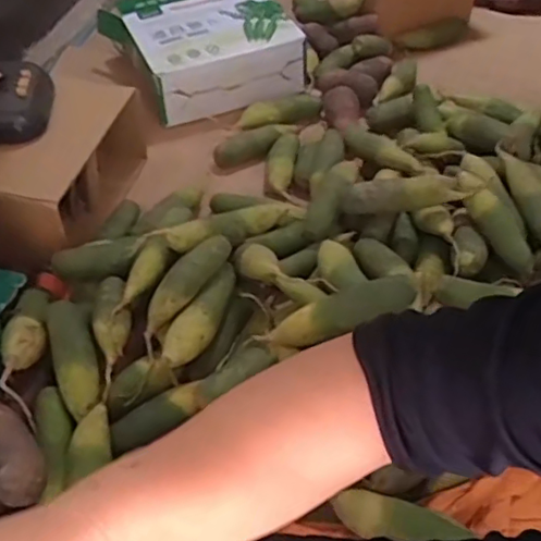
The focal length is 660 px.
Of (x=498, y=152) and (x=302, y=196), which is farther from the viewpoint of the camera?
(x=302, y=196)

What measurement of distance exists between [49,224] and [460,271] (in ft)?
2.224

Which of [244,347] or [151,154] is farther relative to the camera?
[151,154]

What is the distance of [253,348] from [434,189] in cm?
42.6

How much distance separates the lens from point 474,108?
1.451 m

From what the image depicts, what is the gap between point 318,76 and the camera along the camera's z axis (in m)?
1.604

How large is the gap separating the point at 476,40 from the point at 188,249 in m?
1.189

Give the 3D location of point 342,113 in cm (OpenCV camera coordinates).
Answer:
(16.1, -35.2, 146.4)

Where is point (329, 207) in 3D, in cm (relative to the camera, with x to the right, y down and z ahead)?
(10.9, -11.7, 121.3)

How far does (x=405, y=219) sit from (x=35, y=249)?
2.112 ft

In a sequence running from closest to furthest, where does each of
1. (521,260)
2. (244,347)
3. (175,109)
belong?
(244,347) < (521,260) < (175,109)

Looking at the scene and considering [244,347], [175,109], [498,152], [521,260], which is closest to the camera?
[244,347]

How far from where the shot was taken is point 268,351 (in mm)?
933

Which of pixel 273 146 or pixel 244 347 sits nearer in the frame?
pixel 244 347

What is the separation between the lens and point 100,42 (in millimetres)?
1720

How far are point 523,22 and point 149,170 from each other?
1179 mm

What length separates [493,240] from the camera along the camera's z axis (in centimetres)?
112.0

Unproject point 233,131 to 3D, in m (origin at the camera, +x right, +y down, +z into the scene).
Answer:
(-0.083, -0.312, 1.464)

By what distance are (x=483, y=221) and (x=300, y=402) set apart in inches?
34.57

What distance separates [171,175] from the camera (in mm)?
1490

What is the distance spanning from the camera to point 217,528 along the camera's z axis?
31.1cm

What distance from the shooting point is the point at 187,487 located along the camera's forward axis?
296 millimetres

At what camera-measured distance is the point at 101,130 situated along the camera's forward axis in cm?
122.9
